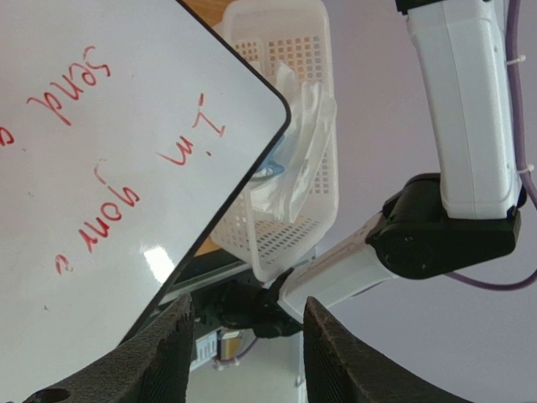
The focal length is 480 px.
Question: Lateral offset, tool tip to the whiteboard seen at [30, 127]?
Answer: left 153 mm

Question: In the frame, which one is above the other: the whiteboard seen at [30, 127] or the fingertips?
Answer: the whiteboard seen at [30, 127]

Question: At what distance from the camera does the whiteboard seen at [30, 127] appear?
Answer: 325 mm

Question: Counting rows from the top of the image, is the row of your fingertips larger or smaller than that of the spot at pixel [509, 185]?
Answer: larger

